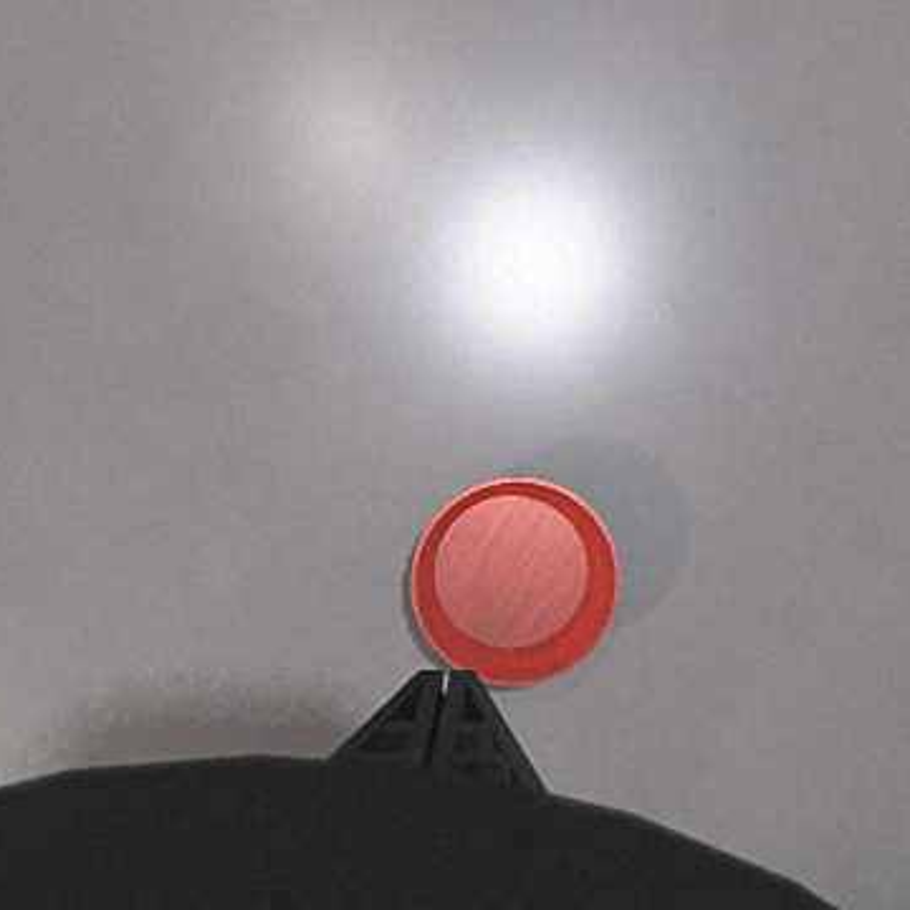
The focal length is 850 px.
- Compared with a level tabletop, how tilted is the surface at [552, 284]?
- Approx. 0°.
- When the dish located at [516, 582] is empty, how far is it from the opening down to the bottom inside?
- Approx. 2 cm.
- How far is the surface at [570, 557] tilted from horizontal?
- Approx. 1°.
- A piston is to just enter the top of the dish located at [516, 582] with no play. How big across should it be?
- Approx. 6 cm.
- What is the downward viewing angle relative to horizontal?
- Approx. 88°.
